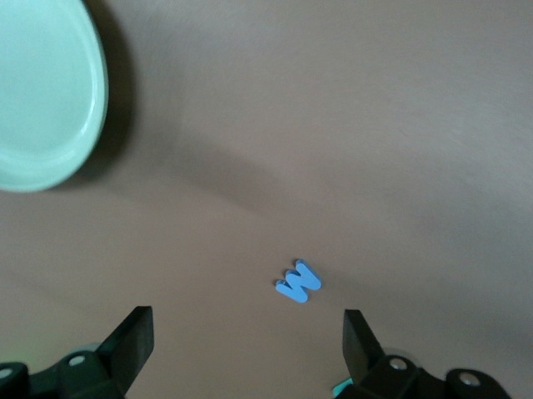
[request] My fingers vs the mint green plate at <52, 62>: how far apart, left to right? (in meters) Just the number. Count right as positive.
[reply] -0.17
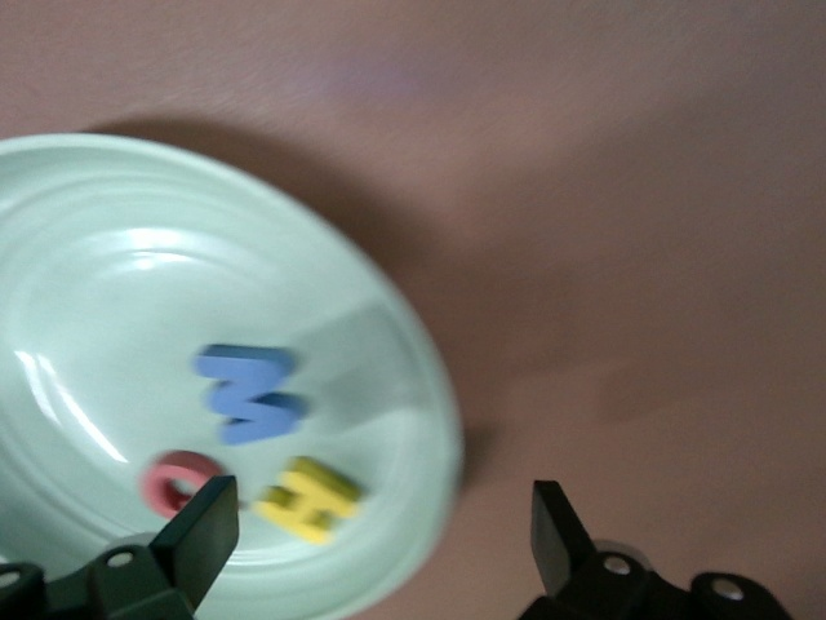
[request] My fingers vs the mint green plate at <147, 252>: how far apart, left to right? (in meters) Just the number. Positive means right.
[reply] -0.08
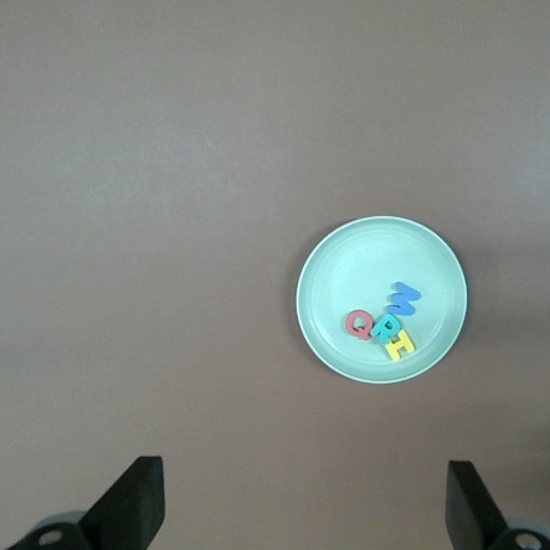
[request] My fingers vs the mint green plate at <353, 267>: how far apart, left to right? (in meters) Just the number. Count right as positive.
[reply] 0.03
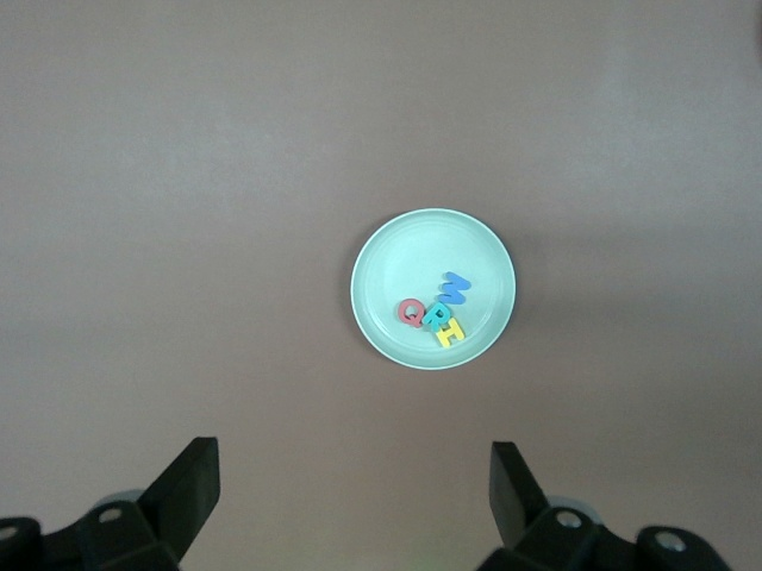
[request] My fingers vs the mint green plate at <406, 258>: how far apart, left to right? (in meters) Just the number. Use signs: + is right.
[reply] 0.04
